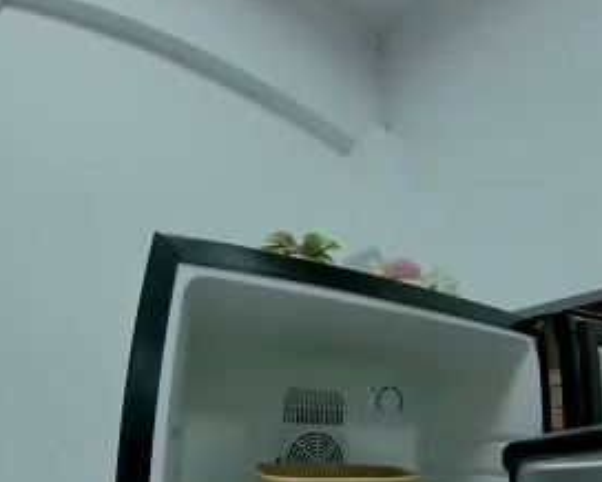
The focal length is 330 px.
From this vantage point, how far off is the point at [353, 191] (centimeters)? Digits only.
122.1

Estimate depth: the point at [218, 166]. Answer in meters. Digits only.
0.940

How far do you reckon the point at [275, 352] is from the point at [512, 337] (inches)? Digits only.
10.8

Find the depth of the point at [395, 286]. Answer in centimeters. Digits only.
28.4

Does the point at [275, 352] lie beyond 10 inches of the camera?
yes

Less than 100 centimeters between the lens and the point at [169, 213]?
yes

